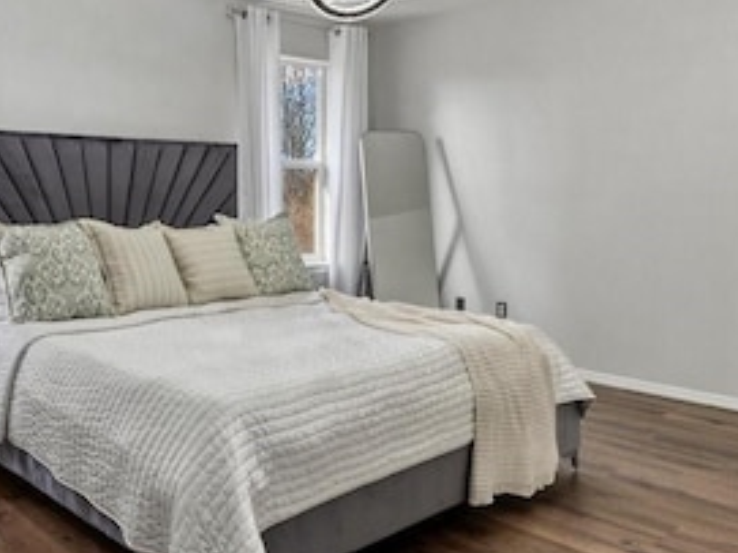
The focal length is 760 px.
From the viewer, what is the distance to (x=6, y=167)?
355 cm

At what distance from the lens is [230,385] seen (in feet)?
7.46

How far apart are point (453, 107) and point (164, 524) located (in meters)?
4.22

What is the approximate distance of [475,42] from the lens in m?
5.52

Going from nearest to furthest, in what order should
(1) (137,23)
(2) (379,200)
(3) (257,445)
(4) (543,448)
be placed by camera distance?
(3) (257,445), (4) (543,448), (1) (137,23), (2) (379,200)

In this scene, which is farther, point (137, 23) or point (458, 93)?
point (458, 93)

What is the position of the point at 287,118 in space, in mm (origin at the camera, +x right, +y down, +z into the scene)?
(-625, -1175, 5572)

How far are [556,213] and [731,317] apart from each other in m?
1.09

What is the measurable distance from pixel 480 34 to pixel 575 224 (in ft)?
4.79

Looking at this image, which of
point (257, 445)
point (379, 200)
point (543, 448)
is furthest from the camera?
point (379, 200)

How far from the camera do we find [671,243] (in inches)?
193

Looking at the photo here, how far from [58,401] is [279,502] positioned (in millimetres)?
888

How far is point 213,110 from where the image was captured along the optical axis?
4.88 meters

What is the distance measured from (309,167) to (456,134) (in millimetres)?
1067

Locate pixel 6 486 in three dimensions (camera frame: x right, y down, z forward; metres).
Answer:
(-1.47, 0.86, 2.92)

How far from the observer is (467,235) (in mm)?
5745

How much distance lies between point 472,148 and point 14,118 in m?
3.20

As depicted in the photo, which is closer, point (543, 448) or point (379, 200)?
point (543, 448)

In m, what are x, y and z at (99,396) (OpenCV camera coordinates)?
(-0.87, 0.39, 2.37)

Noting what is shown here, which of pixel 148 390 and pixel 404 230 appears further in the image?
pixel 404 230

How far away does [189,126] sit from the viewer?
186 inches

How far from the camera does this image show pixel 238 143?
4981 mm

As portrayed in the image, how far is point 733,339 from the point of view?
478cm
